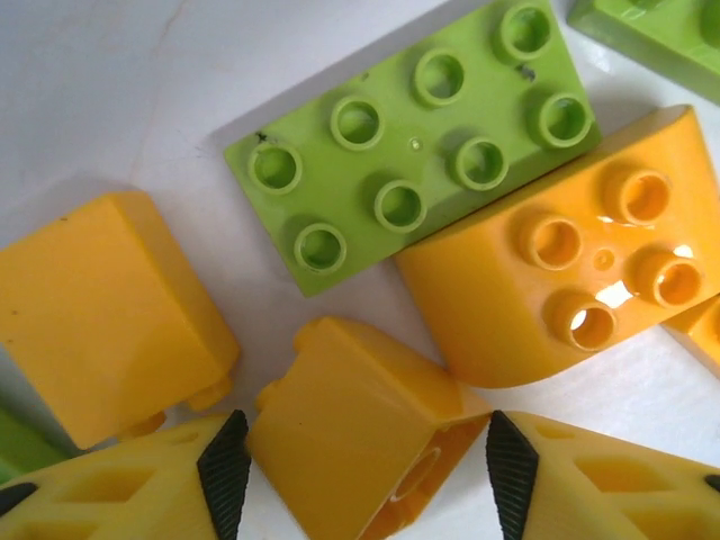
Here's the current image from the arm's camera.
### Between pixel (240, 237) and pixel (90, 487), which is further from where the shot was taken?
Pixel (240, 237).

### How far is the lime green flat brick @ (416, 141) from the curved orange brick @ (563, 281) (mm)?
Roughly 36 millimeters.

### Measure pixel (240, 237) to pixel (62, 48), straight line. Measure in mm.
Roughly 48 millimeters.

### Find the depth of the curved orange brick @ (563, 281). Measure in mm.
Roughly 77 millimeters.

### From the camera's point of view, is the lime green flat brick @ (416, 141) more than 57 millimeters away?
Yep.

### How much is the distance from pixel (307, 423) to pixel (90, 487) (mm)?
Roughly 33 millimeters.

